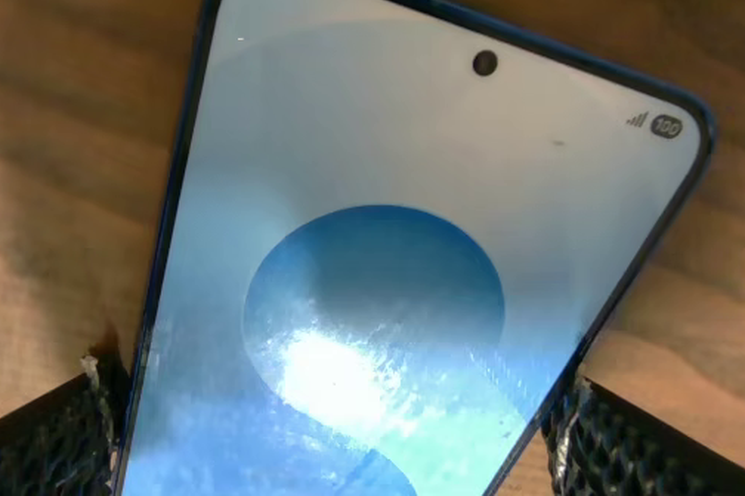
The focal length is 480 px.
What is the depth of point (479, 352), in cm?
9.0
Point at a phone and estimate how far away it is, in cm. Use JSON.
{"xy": [436, 171], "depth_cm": 7.6}
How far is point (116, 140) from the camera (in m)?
0.076
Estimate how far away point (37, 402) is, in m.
0.078
